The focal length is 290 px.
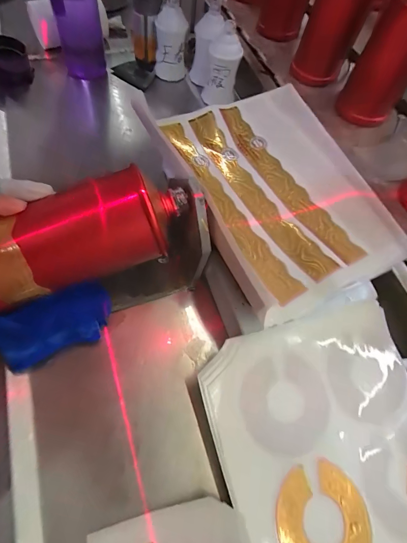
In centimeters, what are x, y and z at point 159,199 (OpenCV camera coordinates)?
(-4.2, -6.8, 26.3)

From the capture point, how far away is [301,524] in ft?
0.886

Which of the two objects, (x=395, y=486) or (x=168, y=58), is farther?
(x=168, y=58)

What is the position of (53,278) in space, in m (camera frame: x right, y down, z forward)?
(-0.133, 0.005, 0.248)

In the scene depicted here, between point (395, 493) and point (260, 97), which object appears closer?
point (395, 493)

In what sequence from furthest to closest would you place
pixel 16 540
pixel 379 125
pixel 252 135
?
pixel 379 125
pixel 252 135
pixel 16 540

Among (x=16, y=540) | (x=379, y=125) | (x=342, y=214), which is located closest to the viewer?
(x=16, y=540)

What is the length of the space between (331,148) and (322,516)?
0.420m

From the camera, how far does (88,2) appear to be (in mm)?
442

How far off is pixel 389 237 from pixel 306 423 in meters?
0.240

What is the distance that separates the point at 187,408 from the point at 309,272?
7.53 inches

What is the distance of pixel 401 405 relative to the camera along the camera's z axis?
0.329 m

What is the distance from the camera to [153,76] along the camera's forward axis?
52.8 cm

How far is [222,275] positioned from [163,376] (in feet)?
0.403

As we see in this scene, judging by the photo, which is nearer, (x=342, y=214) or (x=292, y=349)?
(x=292, y=349)

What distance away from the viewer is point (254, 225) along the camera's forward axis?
34.4 cm

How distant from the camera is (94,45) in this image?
1.659 feet

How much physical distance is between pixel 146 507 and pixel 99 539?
4.3cm

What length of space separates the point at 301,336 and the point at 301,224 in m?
0.135

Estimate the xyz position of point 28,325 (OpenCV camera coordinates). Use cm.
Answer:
(-16.1, 4.9, 25.8)

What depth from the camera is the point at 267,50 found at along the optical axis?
0.553 m

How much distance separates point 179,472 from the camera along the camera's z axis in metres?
0.278

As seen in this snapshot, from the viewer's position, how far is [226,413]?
0.285 meters
